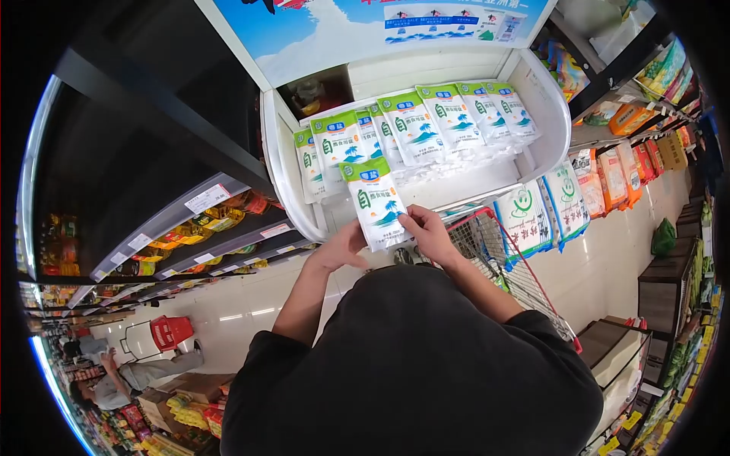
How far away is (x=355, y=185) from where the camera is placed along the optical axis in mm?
450

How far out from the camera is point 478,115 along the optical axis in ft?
1.539

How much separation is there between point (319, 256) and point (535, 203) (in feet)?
3.588

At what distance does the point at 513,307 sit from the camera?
41.0 centimetres

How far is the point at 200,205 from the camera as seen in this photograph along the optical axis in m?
0.331

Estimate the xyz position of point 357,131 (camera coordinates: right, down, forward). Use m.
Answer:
(-0.038, -0.229, 0.498)

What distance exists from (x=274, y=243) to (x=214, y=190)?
29.92 inches

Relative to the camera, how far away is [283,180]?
0.344 m

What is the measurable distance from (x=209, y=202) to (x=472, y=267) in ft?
1.663

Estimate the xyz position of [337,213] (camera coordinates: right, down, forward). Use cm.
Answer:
(-9.7, -5.1, 62.6)

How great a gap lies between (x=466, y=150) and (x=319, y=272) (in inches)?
16.37

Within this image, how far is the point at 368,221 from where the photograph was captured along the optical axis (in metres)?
0.438

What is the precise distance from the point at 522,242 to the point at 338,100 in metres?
1.038

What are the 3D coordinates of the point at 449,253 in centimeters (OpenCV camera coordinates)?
(14.3, 4.0, 42.5)

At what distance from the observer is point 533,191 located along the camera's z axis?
0.982 meters

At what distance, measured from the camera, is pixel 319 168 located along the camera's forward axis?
1.603ft

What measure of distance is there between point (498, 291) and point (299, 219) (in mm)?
406

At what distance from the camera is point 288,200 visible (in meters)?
0.356
